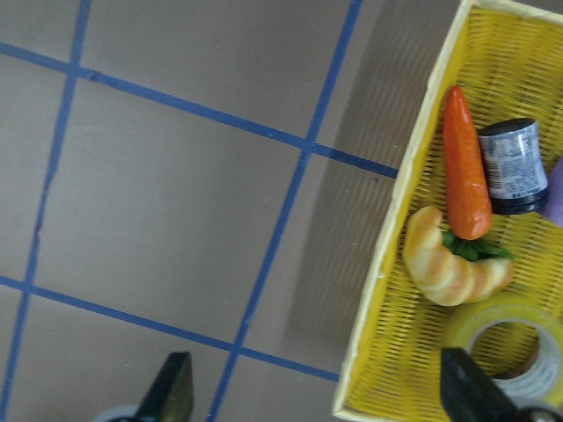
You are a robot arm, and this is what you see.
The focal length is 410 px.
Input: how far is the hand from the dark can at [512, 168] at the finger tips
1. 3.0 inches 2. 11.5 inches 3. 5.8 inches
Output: 2. 11.5 inches
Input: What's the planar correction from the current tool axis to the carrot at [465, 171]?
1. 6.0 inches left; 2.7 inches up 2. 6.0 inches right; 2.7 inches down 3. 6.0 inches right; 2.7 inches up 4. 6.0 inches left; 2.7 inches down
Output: 3. 6.0 inches right; 2.7 inches up
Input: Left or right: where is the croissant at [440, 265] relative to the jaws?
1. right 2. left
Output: 1. right
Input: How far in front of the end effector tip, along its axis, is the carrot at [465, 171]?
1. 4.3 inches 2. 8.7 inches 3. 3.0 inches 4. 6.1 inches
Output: 2. 8.7 inches
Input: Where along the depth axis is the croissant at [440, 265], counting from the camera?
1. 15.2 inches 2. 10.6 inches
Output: 1. 15.2 inches
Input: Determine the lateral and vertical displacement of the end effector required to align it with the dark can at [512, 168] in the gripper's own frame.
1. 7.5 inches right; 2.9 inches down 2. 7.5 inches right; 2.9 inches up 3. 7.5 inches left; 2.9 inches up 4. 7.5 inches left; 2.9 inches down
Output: 2. 7.5 inches right; 2.9 inches up
